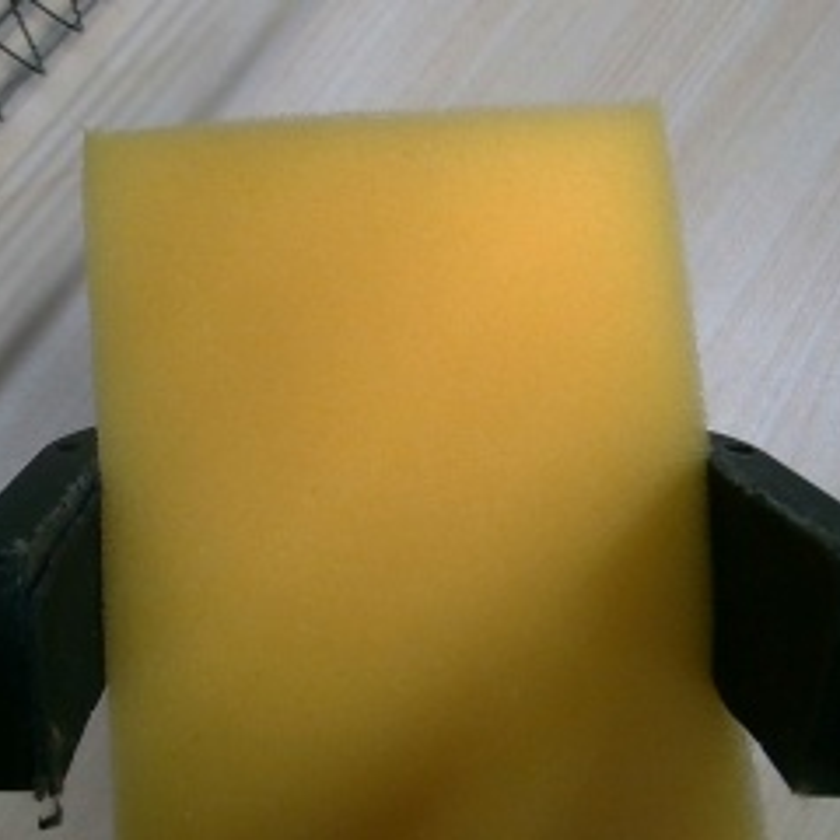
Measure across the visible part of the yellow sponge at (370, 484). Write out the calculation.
Actual size ≈ 6.4 cm
Edges: (107, 497), (698, 470)
Apparent size = √((698 - 107)² + (497 - 470)²) = 592 px
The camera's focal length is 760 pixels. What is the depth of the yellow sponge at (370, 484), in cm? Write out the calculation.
Depth = focal length × actual size / apparent size = 760 × 6.4 / 592 = 8.2 cm
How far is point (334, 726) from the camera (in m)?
0.08
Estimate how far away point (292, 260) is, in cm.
8.1
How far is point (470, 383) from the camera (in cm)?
8.1
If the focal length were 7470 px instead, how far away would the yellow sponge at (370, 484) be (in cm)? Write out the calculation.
Depth = focal length × actual size / apparent size = 7470 × 6.4 / 592 = 80.8 cm
